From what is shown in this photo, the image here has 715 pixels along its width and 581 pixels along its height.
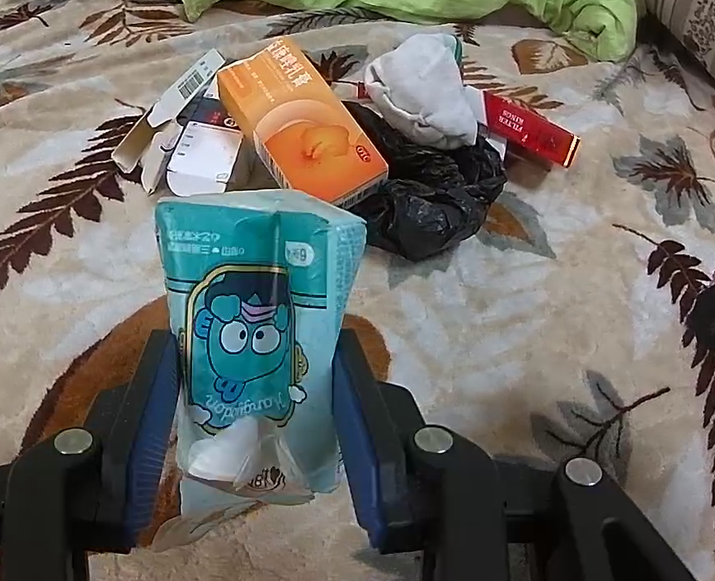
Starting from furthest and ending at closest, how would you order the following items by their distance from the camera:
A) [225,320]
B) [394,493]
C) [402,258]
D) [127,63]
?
1. [127,63]
2. [402,258]
3. [225,320]
4. [394,493]

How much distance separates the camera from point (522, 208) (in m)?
0.320

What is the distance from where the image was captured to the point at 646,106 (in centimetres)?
48.1

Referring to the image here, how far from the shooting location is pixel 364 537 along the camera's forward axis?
6.34 inches

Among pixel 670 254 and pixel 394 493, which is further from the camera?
pixel 670 254

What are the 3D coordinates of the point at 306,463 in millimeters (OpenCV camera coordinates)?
(-11, 43, 120)

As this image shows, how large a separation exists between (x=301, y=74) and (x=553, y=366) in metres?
0.194

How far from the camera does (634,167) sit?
385mm

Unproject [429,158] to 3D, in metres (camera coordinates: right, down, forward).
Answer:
(0.041, -0.071, 0.273)

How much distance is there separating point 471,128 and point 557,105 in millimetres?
238

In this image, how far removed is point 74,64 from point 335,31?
27.1 cm

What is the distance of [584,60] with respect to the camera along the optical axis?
581 millimetres

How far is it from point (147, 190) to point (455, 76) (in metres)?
0.186

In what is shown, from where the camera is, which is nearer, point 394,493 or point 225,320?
point 394,493

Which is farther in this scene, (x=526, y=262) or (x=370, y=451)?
(x=526, y=262)

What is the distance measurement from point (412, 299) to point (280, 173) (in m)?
0.089

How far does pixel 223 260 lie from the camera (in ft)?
0.359

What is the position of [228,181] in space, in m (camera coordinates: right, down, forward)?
(-0.066, -0.056, 0.251)

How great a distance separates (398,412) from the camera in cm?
9.6

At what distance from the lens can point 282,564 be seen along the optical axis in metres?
0.149

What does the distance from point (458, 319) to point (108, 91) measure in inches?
11.58

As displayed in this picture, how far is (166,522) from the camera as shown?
13.9cm

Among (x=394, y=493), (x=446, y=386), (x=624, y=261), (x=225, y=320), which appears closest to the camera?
(x=394, y=493)
